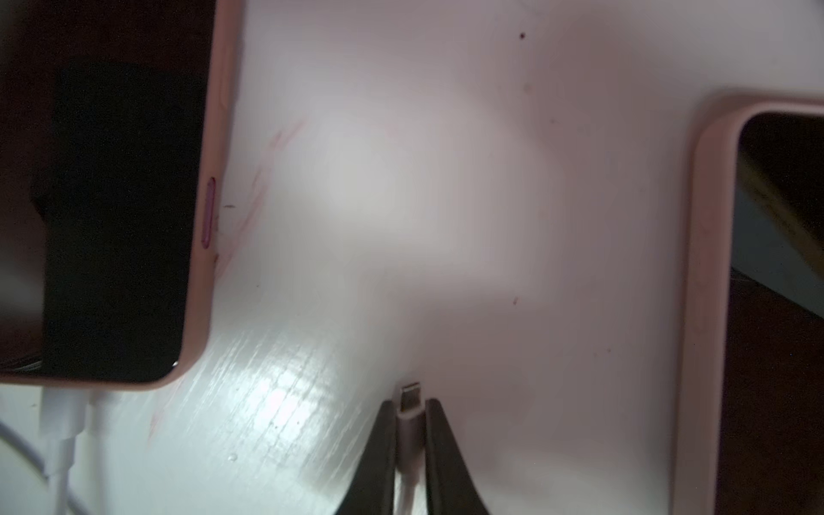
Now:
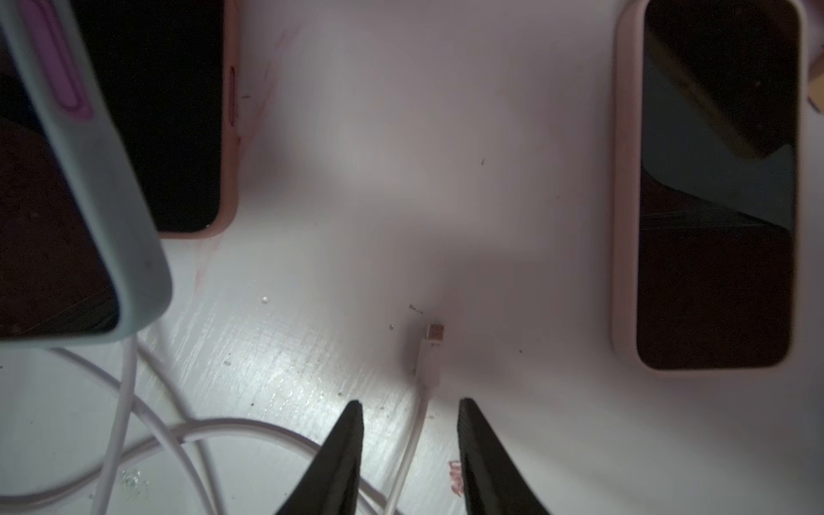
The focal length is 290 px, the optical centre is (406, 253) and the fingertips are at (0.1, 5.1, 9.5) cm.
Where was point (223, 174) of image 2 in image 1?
[189, 308]
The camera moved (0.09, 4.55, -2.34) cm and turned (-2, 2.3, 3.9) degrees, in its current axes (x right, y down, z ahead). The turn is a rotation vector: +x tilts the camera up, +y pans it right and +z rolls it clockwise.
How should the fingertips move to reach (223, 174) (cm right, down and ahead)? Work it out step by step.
Match in image 1: (189, 308)
Lens distortion: small
Without the rotation = (189, 308) rotated by (2, -2.3, -3.9) degrees = (176, 314)
Shift in y = 314 - 174 = 140 px
Pixels from centre = 314 - 253 = 61 px
Depth = (focal length * move down - pixels from centre * move ahead) / shift = (290 * 4.55 - 61 * (-2.34)) / 140 = (1319.5 - (-142.74)) / 140 = 1462.24 / 140 = 10.4 cm
Right of the camera = (x - centre x) * depth / focal length = (223 - 406) * 10.4 / 290 = -6.6 cm
Down from the camera = (y - centre y) * depth / focal length = (174 - 253) * 10.4 / 290 = -2.8 cm
Offset = (right, down, depth) - fingertips = (-6.6, -2.8, 10.4) - (0.1, 5.1, 9.5) = (-6.7, -7.9, 0.9) cm
Would the fingertips close on that exact spot? no
